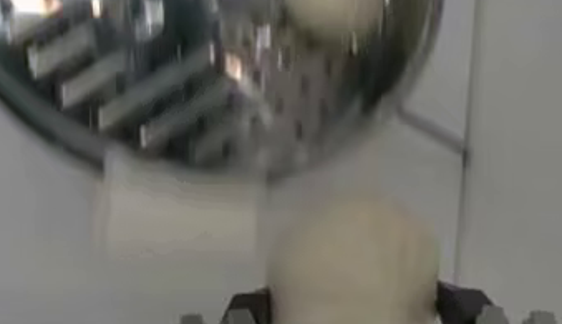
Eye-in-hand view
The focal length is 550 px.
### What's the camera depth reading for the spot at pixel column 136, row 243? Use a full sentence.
The camera is separated from the spot at pixel column 136, row 243 by 11.4 inches.

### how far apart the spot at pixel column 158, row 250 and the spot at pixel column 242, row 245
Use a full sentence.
Measured point to point, the spot at pixel column 158, row 250 and the spot at pixel column 242, row 245 are 1.8 inches apart.

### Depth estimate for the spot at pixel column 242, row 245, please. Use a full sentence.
The distance from the camera to the spot at pixel column 242, row 245 comes out to 12.1 inches.

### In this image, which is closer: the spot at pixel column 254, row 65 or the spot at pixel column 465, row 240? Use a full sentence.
Looking at the spot at pixel column 254, row 65 and the spot at pixel column 465, row 240, what sits nearer the lens is the spot at pixel column 254, row 65.

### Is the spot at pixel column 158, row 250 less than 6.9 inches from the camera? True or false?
False.

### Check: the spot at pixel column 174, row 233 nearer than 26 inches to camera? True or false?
True.

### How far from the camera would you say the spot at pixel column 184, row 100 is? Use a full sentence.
Along the camera's viewing axis, the spot at pixel column 184, row 100 is 14.2 inches out.

